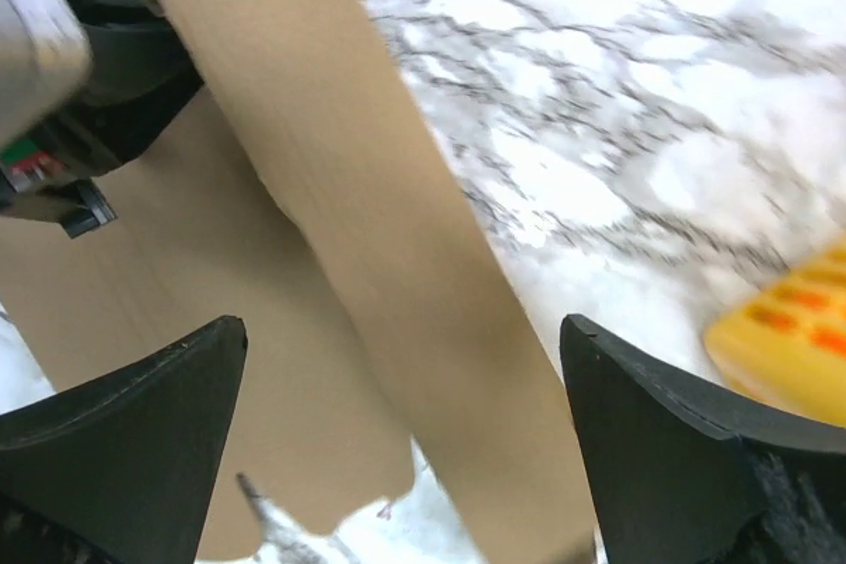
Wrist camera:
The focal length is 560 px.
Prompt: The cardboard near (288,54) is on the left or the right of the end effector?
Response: left

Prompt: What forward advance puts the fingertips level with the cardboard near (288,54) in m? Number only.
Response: 0.066

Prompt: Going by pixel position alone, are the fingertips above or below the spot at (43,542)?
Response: above

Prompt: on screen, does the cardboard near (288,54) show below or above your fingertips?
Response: above

